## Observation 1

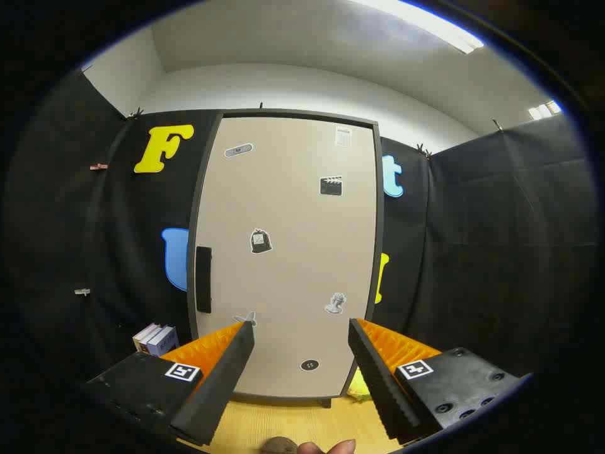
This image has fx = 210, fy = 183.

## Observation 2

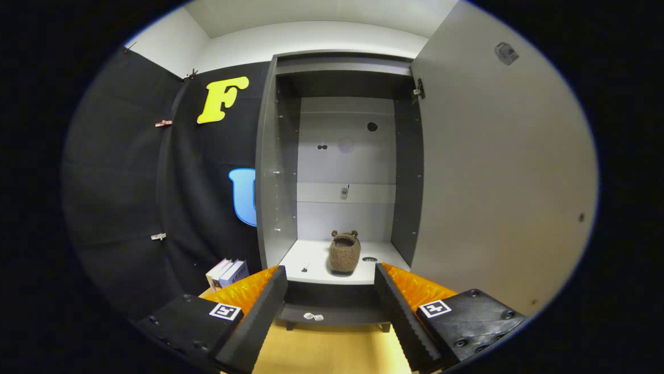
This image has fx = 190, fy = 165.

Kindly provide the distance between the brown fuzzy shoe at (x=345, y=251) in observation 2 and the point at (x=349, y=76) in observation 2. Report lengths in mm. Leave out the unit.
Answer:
485
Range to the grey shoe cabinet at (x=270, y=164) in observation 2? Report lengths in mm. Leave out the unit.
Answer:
389
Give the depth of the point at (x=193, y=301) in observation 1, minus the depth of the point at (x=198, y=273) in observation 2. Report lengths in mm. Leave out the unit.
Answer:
-320
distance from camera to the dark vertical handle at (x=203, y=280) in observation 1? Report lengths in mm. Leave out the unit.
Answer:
339
